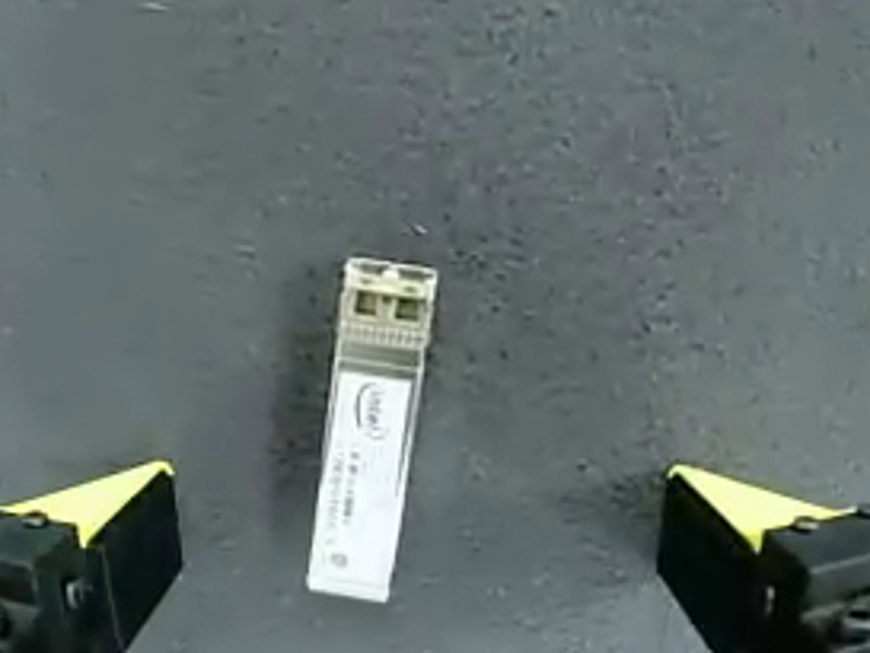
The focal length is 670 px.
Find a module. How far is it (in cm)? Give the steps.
Position in the image: (371, 463)
Endpoints: (326, 424), (412, 435)
Apparent size = sqrt((412 - 326)^2 + (435 - 424)^2) = 87 px
Real size ≈ 1.4 cm
Depth = focal length * real size / apparent size = 670 * 1.4 / 87 = 10.8 cm
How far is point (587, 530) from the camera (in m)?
0.106
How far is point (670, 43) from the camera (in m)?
0.111
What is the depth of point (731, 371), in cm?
10.6
